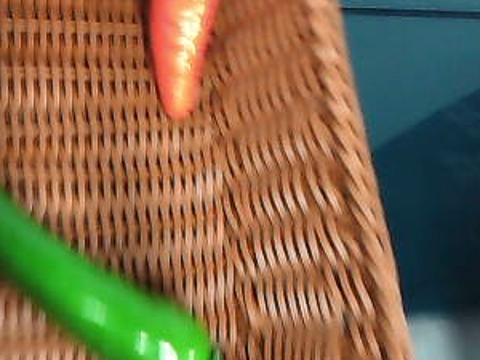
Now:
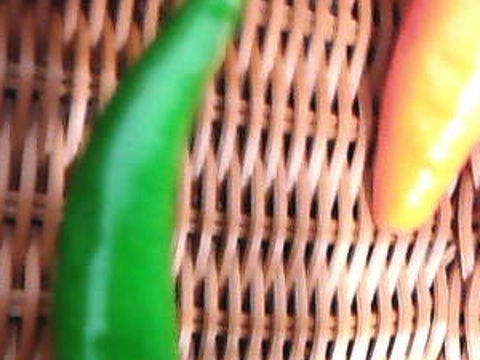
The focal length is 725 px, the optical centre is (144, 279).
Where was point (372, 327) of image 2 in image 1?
[188, 169]
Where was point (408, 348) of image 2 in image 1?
[210, 177]
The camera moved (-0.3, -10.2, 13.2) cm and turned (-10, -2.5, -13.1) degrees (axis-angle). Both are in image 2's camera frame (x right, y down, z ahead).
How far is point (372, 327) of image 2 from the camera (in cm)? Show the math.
In image 1: (188, 169)
Lens distortion: small
With the camera's turn undone = (188, 169) rotated by (10, 2.5, 13.1) degrees = (262, 52)
Shift in y = 52 - 327 = -275 px
Pixels from centre = 52 - 279 = -227 px
Depth = (focal length * move down - pixels from centre * move ahead) / shift = (725 * (-10.2) - (-227) * 13.2) / (-275) = (-7395 - (-2996.4)) / (-275) = -4398.6 / (-275) = 16.0 cm
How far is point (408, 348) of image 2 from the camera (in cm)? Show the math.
In image 1: (210, 177)
Lens distortion: small
With the camera's turn undone = (210, 177) rotated by (10, 2.5, 13.1) degrees = (282, 66)
Shift in y = 66 - 348 = -282 px
Pixels from centre = 66 - 279 = -213 px
Depth = (focal length * move down - pixels from centre * move ahead) / shift = (725 * (-10.2) - (-213) * 13.2) / (-282) = (-7395 - (-2811.6)) / (-282) = -4583.4 / (-282) = 16.3 cm
